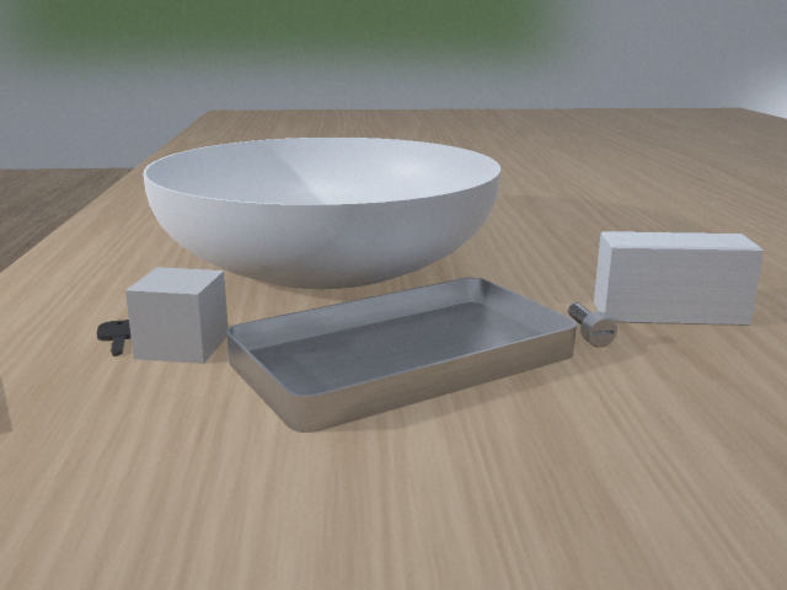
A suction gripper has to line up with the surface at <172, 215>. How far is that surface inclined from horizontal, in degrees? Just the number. 80
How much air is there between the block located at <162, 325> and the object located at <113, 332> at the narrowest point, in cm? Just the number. 0.9
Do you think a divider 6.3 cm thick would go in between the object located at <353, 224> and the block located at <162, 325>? no
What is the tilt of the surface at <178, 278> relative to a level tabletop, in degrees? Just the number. 0
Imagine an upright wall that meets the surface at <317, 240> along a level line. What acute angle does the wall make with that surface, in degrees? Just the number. 16
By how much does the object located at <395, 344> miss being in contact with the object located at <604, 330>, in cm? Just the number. 0.9
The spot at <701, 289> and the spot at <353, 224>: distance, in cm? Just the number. 21.7
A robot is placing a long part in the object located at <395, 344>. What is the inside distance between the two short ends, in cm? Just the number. 17.3
